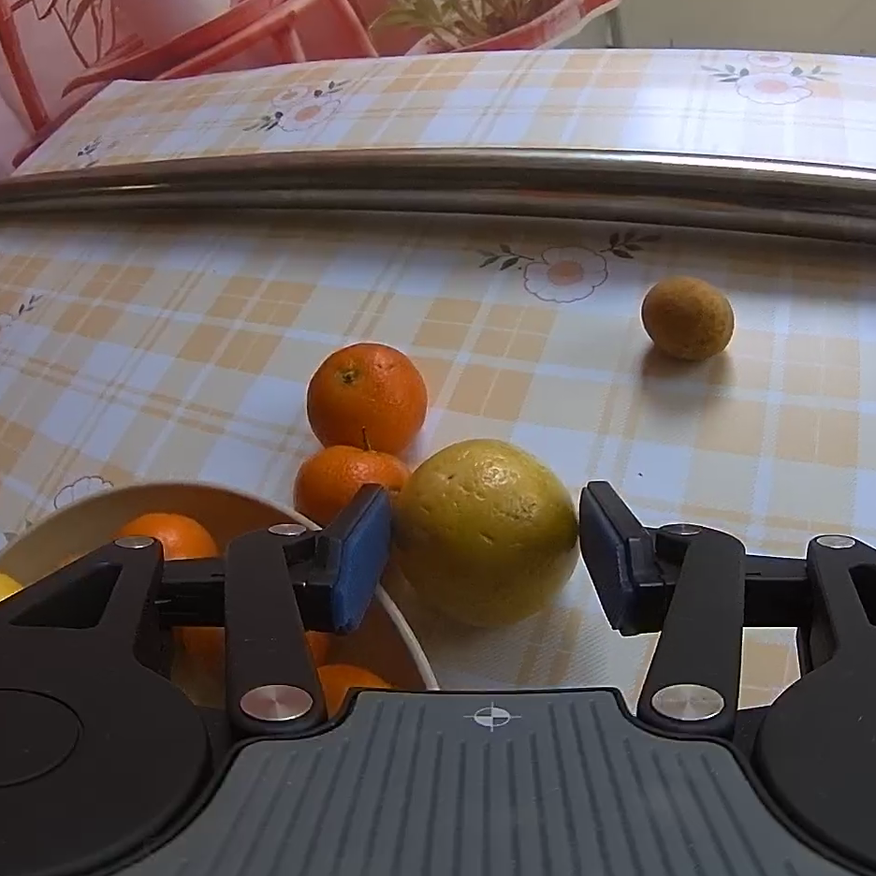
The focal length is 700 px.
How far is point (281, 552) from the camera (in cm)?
9.1
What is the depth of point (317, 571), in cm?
9.7
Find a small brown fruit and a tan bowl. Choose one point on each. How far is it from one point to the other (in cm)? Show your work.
Small brown fruit: at (684, 315), depth ≈ 20.8 cm
Tan bowl: at (383, 645), depth ≈ 14.6 cm
Difference in the image plane ≈ 11.3 cm
Depth difference = 20.8 - 14.6 = 6.2 cm
Distance = √(difference in the image plane² + depth difference²) = √(11.3² + 6.2²) = 12.9 cm
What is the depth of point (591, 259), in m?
0.262
